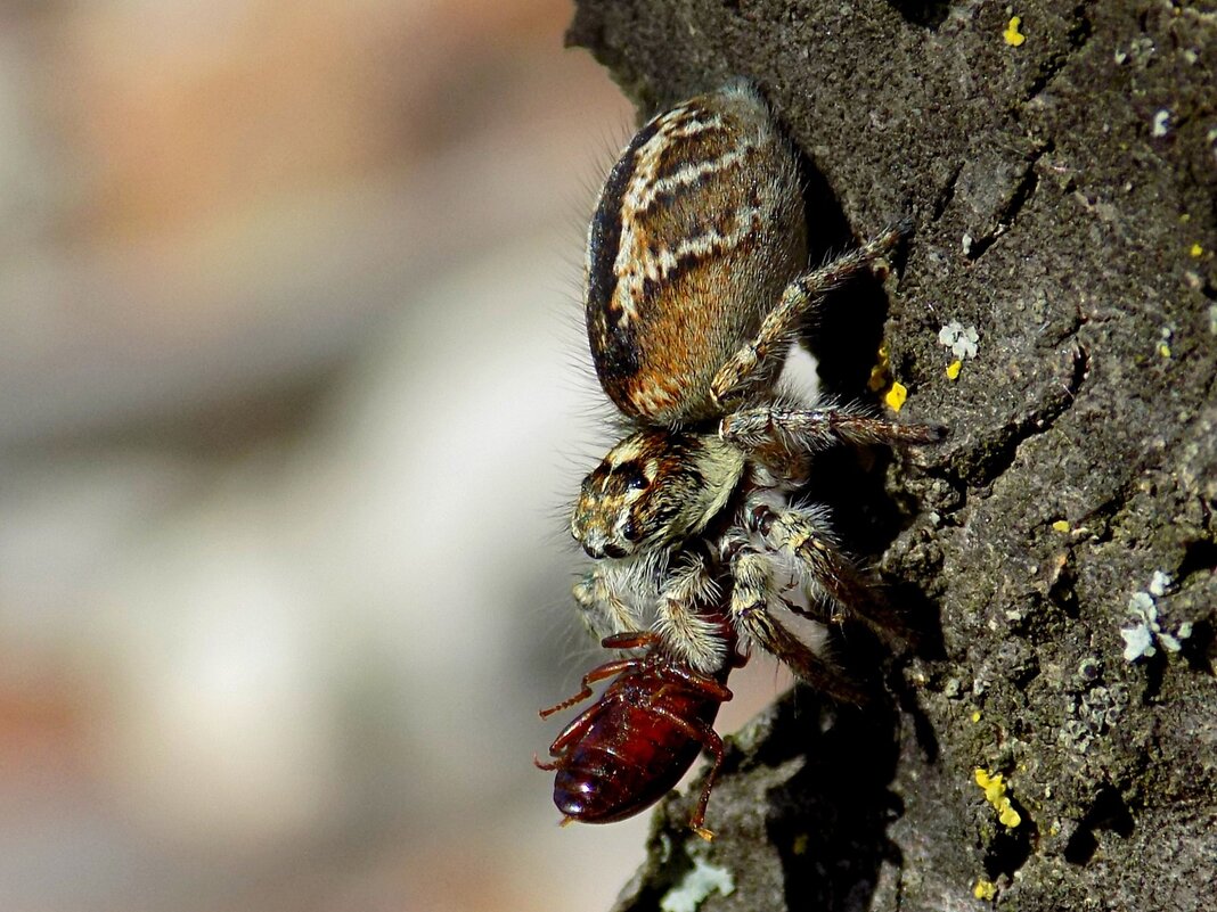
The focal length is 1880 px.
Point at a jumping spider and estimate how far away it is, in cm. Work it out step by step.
Position in the image: (717, 393)
Opposite edges: (702, 96), (727, 660)
Size in pixels = √((727 - 702)² + (660 - 96)²) = 565 px
True size ≈ 1.1 cm
Distance = focal length × true size / size in pixels = 1880 × 1.1 / 565 = 3.7 cm
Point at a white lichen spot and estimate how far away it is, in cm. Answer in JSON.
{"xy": [1151, 623], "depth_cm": 3.1}
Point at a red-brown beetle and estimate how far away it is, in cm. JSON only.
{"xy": [637, 734], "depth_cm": 3.4}
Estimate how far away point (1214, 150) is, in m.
0.028
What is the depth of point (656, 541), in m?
0.037
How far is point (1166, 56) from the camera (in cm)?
2.9
